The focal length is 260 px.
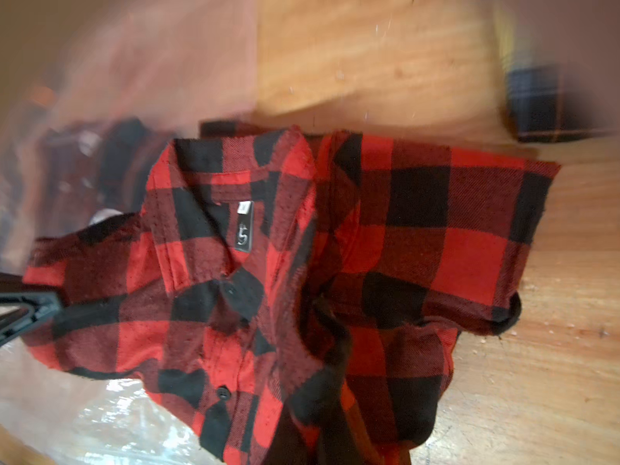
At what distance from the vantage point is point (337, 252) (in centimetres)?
19.5

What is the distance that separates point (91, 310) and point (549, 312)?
1.042ft

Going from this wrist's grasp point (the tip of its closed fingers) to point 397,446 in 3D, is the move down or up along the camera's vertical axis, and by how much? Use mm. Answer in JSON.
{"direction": "down", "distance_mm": 71}

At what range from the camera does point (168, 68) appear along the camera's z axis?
1.131 feet

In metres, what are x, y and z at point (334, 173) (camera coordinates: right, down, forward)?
(0.019, -0.043, 0.203)

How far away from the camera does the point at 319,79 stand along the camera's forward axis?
0.250 m

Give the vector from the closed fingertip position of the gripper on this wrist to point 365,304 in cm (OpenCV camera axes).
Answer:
(3.8, -0.2, 8.9)

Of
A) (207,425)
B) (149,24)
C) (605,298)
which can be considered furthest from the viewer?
(149,24)

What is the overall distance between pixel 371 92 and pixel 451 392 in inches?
9.01

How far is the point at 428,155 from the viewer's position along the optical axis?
0.183 metres

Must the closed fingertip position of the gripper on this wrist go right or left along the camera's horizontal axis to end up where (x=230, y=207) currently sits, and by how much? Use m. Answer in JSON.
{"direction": "left", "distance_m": 0.065}

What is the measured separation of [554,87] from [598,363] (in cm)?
15.7

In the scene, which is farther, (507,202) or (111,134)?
(111,134)

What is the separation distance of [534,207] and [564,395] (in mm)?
109

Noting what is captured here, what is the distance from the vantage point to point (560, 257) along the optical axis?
165mm

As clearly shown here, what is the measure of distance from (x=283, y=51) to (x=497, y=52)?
0.631 feet

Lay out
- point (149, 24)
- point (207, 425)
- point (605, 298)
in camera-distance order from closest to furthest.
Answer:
point (605, 298), point (207, 425), point (149, 24)

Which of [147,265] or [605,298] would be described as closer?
[605,298]

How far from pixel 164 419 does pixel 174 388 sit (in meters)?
0.111

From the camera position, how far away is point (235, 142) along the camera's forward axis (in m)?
0.195

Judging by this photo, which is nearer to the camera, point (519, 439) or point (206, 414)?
point (519, 439)

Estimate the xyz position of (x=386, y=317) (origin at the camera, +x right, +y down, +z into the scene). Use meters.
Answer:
(0.053, 0.055, 0.180)

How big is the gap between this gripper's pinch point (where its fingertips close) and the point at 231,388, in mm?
135

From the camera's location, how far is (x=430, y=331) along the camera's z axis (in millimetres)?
175

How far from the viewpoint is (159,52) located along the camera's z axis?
0.355 meters

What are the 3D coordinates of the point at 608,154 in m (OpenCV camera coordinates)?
(0.187, -0.046, 0.160)

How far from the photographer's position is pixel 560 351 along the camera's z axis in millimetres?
161
